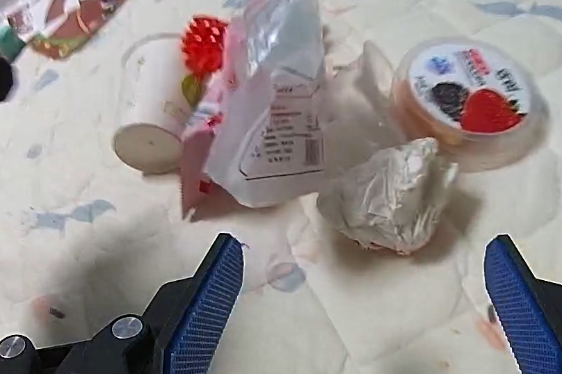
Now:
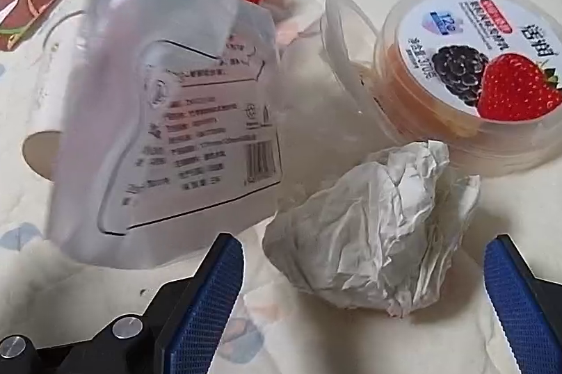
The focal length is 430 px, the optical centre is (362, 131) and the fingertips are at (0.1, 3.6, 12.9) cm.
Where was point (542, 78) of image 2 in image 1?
[507, 106]
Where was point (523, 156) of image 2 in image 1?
[492, 157]
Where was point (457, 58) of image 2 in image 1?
[448, 90]
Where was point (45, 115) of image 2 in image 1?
[137, 113]
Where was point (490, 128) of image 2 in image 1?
[469, 137]
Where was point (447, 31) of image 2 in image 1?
[443, 71]
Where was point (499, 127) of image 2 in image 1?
[475, 137]
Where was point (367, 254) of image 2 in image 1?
[386, 202]
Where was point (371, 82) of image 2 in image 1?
[389, 104]
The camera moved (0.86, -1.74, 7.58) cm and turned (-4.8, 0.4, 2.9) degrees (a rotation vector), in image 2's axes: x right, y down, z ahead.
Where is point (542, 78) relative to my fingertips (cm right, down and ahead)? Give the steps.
In image 1: (507, 106)
Lens distortion: too large to triangulate
Depth: about 15.8 cm
Right of the camera: about 7.1 cm
Down from the camera: about -2.1 cm
From the fingertips = (right, down, depth) - fingertips = (7.1, -2.1, 15.8) - (0.1, 3.6, 12.9) = (7.0, -5.7, 2.9) cm
Between the fingers? no
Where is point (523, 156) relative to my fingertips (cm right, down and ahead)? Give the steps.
In image 1: (492, 157)
Lens distortion: small
Without the rotation = (492, 157) rotated by (4.8, -0.4, -2.9) degrees = (489, 114)
Shift in y = 114 - 156 = -42 px
Pixels from centre = 114 - 131 = -17 px
Depth = (focal length * move down - pixels from centre * move ahead) / shift = (430 * (-1.74) - (-17) * 7.58) / (-42) = (-748.2 - (-128.86)) / (-42) = -619.34 / (-42) = 14.7 cm
Right of the camera: about 5.8 cm
Down from the camera: about 0.9 cm
From the fingertips = (right, down, depth) - fingertips = (5.8, 0.9, 14.7) - (0.1, 3.6, 12.9) = (5.7, -2.7, 1.8) cm
Between the fingers? no
